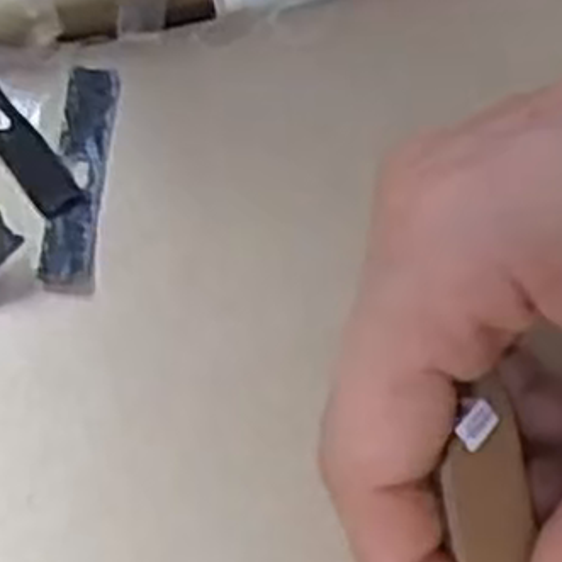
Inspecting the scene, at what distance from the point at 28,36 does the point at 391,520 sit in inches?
6.09

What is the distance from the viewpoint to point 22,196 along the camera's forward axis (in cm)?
27.1

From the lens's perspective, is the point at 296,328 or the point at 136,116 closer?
the point at 296,328

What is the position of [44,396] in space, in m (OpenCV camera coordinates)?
(-0.045, 0.022, 0.248)

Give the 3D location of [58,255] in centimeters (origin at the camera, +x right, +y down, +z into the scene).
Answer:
(-4.5, -0.5, 26.4)

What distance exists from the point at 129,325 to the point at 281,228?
0.038 m

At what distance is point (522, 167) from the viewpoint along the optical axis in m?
0.190

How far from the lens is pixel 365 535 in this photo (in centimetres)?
20.5

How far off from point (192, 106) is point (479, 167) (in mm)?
109

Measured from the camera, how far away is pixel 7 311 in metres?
0.258

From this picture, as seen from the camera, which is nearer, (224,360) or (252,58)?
(224,360)

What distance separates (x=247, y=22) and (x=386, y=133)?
0.043 metres

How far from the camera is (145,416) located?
24.8 centimetres

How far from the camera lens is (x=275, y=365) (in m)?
0.253

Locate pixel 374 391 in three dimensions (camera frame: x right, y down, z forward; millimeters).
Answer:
(14, 17, 196)

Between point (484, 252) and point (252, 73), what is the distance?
119mm

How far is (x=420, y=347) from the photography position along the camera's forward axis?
0.632 ft

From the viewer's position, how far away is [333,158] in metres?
0.279

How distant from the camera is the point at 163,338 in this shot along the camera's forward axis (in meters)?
0.256

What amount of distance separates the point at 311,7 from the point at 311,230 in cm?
5.9
